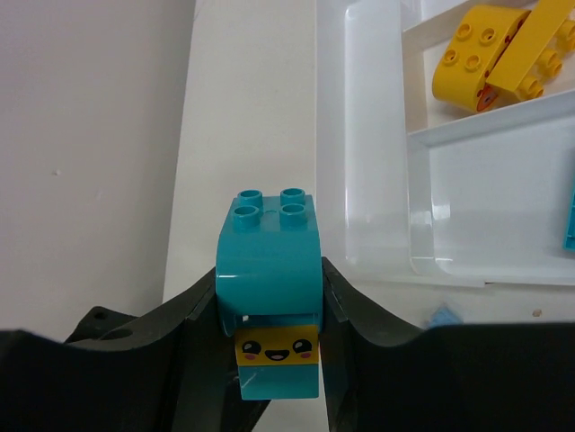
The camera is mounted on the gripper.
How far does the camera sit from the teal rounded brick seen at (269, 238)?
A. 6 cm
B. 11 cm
B. 11 cm
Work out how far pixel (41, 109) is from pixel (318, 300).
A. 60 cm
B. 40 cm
A. 60 cm
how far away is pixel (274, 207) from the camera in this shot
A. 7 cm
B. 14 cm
B. 14 cm
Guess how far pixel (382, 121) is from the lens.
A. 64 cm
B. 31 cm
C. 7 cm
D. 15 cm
B. 31 cm
